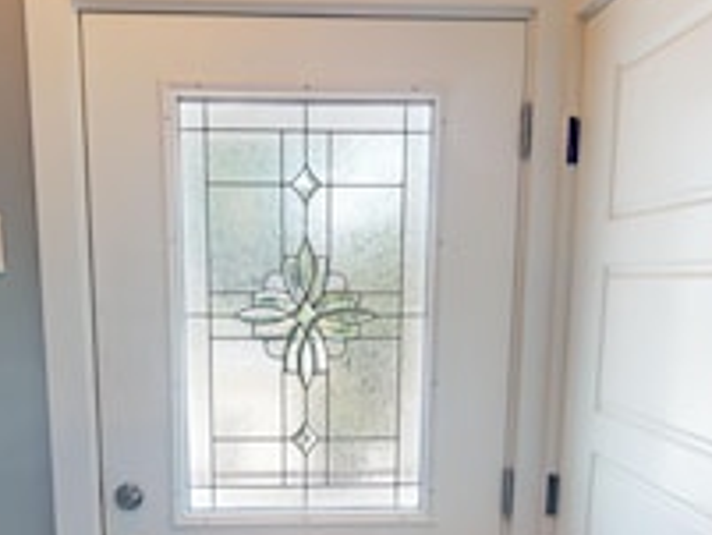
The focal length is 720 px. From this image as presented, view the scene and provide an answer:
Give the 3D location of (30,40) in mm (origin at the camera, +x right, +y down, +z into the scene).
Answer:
(-620, -407, 1359)

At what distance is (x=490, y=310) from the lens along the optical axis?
4.87 ft

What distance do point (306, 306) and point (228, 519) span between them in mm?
476

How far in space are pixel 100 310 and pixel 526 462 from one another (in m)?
0.92

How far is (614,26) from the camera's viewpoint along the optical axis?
1.35m

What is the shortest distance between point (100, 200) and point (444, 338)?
0.74 metres

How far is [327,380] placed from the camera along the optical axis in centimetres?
148

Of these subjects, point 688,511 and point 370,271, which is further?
point 370,271

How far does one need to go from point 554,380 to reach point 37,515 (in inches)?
43.1

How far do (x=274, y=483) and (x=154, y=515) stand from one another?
261mm

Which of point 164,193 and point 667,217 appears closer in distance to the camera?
point 667,217

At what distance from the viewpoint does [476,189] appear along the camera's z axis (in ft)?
4.86

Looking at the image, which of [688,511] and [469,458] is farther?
[469,458]

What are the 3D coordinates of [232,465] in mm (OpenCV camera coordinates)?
(-272, 429, 1453)

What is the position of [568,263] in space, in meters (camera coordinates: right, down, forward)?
(0.40, 0.01, 1.46)

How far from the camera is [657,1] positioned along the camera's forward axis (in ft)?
3.96

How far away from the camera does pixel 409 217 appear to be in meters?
1.48

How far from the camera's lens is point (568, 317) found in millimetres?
1452

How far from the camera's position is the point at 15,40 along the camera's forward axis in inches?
53.9

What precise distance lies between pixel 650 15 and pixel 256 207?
2.43ft

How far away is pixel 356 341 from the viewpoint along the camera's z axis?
4.85 ft
